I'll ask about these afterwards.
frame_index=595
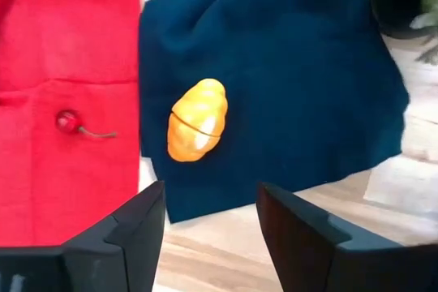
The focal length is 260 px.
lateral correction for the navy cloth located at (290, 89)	right
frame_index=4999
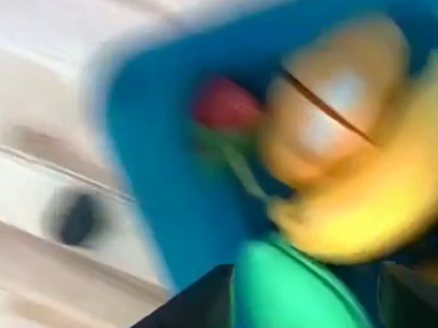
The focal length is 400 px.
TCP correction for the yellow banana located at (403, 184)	right: 1.4 inches; up: 0.5 inches
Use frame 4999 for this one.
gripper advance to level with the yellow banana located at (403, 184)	1.7 inches
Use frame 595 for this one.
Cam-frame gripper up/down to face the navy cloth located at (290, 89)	up
